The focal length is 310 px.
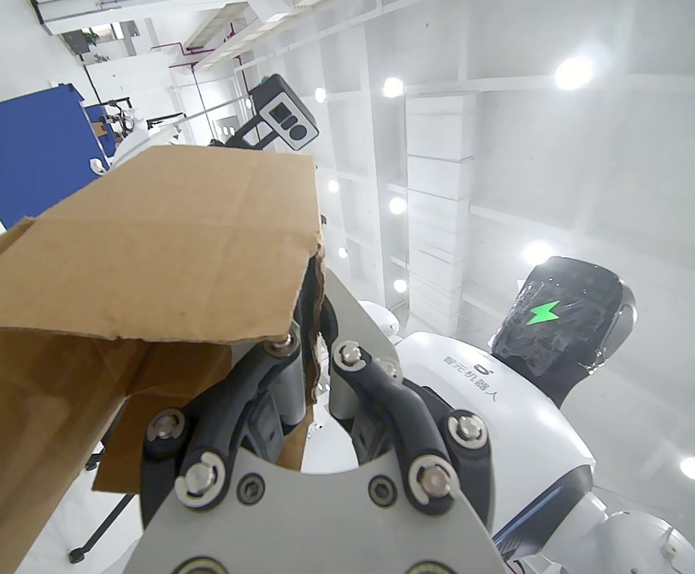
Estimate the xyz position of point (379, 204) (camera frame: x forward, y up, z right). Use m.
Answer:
(5.388, 1.420, 0.554)

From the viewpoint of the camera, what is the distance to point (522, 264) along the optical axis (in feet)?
13.65

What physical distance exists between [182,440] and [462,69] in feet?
15.53

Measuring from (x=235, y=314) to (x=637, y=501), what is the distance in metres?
6.05

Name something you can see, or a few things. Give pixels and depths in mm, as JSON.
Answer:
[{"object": "carton", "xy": [138, 260], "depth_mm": 75}]

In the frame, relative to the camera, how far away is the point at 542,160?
3.51m

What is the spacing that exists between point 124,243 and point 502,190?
4.53 meters

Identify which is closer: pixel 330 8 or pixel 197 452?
pixel 197 452

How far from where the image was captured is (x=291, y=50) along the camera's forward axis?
570.8 cm

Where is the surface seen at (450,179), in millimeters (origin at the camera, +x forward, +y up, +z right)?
(4277, 1449, 1391)

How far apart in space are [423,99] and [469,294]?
2.88m

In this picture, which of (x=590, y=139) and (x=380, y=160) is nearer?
(x=590, y=139)

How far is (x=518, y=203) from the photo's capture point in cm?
389.5

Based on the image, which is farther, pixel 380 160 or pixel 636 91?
pixel 380 160

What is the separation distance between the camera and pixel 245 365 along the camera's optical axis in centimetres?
8.5

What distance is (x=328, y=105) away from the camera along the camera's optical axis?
18.350ft

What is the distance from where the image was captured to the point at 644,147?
2.82 meters

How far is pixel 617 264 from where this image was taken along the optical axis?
3.35 metres
